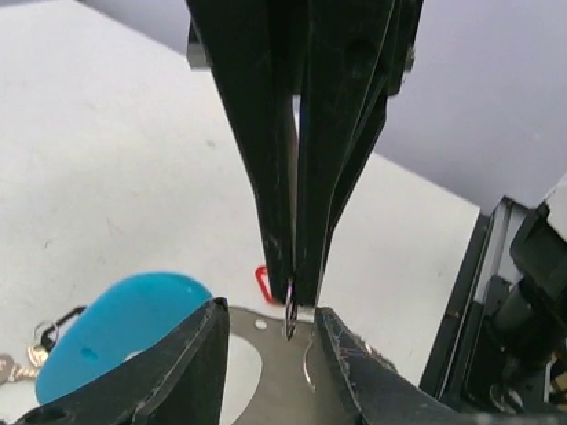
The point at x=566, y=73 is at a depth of 0.666 m.
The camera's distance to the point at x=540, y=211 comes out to 0.431 m.
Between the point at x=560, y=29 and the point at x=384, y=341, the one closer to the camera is the point at x=384, y=341.
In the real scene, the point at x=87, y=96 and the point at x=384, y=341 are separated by 0.440 m, point to point.
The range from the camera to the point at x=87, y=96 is 0.643 m.
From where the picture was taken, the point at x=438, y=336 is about 0.496 m away.
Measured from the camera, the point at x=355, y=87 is 0.137 m away.
